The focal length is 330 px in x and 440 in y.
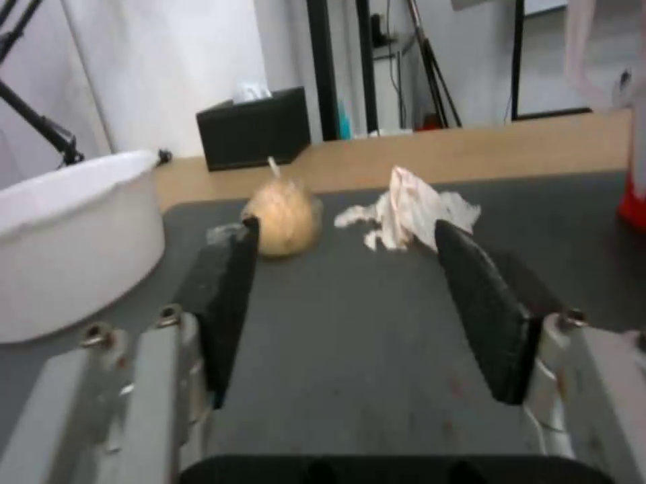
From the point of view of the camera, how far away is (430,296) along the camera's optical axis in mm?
270

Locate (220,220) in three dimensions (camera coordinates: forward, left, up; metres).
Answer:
(0.483, 0.151, 0.020)

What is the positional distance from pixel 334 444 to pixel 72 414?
0.497ft

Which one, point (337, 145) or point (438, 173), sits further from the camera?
point (337, 145)

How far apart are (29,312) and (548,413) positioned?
413 mm

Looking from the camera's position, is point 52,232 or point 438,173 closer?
point 52,232

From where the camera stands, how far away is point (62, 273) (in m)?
0.310

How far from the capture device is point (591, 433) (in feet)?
0.219

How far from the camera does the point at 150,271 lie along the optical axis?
1.290 feet

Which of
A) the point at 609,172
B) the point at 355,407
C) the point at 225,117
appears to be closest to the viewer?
the point at 355,407

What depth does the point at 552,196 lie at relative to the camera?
13.82 inches

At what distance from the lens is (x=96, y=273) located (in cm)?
32.8

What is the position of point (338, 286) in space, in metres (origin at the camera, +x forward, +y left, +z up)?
(0.305, -0.015, -0.034)

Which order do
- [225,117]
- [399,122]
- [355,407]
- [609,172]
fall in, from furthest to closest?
[399,122], [225,117], [609,172], [355,407]

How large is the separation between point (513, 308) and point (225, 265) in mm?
84

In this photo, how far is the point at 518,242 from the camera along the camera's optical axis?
302mm

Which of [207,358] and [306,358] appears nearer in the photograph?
[207,358]

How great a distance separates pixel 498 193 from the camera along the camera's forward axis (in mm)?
380

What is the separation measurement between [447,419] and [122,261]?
33.2 centimetres

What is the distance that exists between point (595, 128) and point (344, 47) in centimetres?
96.2

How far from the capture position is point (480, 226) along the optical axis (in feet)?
1.097

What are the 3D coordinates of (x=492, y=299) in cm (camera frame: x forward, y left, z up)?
(9.7, -5.1, -1.4)

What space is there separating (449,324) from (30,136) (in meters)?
1.264
